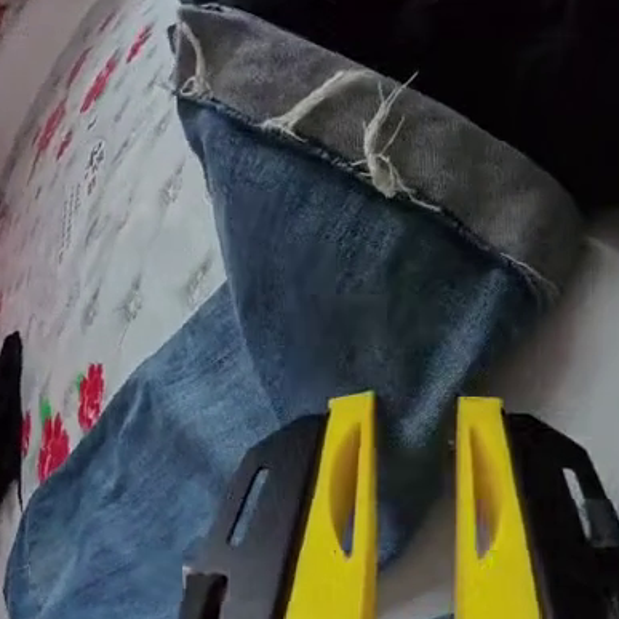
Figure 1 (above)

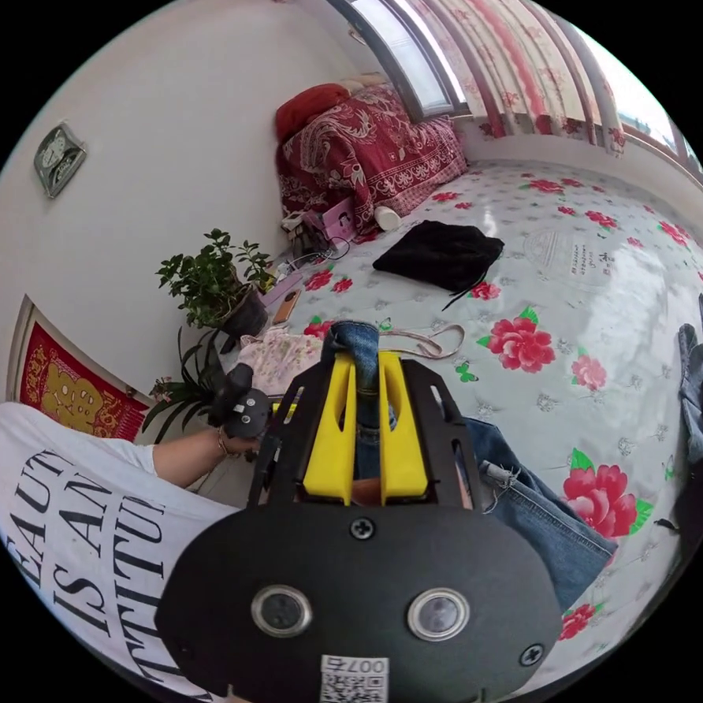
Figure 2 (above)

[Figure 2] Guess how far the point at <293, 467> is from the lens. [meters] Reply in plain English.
The depth is 0.06 metres.
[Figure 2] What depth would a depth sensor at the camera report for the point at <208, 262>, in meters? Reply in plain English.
About 0.70 metres.
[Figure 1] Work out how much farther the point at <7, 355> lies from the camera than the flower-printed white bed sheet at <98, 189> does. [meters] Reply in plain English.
Roughly 0.13 metres farther from the camera.
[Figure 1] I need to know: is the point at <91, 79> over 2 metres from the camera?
no
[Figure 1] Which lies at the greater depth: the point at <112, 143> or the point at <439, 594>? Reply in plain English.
The point at <112, 143>, it's more distant.
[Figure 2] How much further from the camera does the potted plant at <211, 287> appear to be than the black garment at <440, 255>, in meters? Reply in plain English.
The potted plant at <211, 287> is 0.11 metres farther back.
